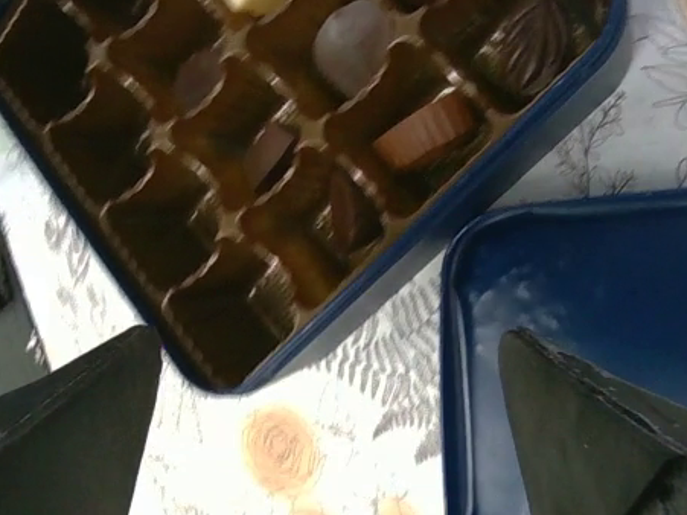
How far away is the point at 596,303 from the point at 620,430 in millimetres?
146

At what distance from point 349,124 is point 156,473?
0.196 meters

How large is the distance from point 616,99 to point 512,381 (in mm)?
124

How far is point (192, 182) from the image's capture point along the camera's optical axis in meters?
0.256

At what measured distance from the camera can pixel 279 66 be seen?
0.741 feet

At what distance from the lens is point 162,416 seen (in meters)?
0.305

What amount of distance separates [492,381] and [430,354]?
0.025 meters

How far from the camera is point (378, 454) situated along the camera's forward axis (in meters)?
0.261

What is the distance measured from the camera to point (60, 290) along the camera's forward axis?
12.89 inches

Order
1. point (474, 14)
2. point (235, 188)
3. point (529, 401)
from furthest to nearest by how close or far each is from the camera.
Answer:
1. point (235, 188)
2. point (474, 14)
3. point (529, 401)

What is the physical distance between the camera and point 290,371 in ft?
0.744

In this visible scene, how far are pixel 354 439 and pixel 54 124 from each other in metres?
0.173

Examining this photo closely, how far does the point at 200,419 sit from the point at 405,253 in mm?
152

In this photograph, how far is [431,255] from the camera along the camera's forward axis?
0.776 ft

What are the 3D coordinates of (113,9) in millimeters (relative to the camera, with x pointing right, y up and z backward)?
(-89, 95, -252)

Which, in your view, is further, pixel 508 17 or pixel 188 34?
pixel 188 34

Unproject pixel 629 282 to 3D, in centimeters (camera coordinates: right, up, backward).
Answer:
(9.5, -0.8, -21.9)

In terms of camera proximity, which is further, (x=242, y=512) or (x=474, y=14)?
(x=242, y=512)

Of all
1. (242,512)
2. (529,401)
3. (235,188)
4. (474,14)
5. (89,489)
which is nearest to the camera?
(89,489)

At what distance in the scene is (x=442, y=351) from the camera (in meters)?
0.238

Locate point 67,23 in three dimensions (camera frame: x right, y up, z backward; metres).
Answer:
(-0.115, 0.098, -0.272)

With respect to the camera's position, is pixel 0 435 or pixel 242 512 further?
pixel 242 512

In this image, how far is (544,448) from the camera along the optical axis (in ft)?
0.384
